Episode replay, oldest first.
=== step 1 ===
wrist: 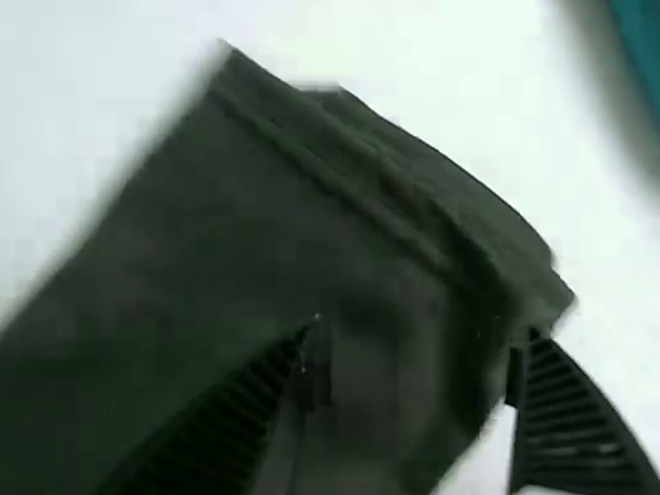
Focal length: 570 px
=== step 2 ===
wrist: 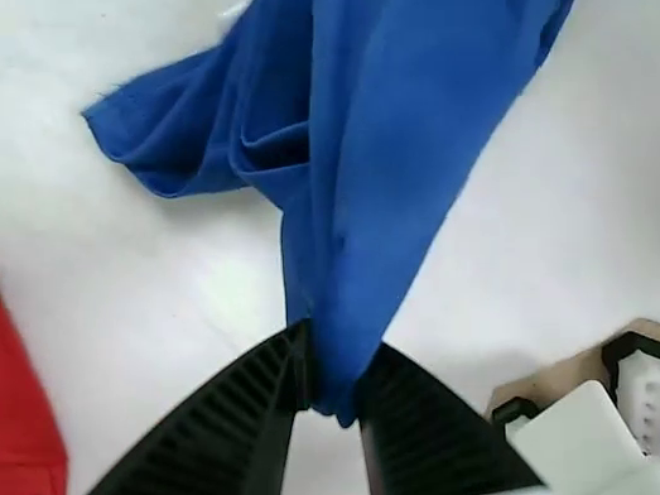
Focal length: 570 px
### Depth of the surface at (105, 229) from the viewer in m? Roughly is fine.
0.22 m.

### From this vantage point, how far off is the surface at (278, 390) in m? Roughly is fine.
0.11 m.

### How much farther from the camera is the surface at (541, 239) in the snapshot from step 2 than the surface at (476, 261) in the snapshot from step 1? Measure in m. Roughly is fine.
0.03 m.

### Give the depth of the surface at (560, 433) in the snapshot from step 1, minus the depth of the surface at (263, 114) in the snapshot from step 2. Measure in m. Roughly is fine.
-0.10 m.

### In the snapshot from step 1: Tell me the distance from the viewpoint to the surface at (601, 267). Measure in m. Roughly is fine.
0.19 m.

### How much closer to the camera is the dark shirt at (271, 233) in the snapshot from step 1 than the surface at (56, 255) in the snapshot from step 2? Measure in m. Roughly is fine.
0.03 m.

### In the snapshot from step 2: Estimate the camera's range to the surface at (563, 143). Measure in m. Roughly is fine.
0.20 m.

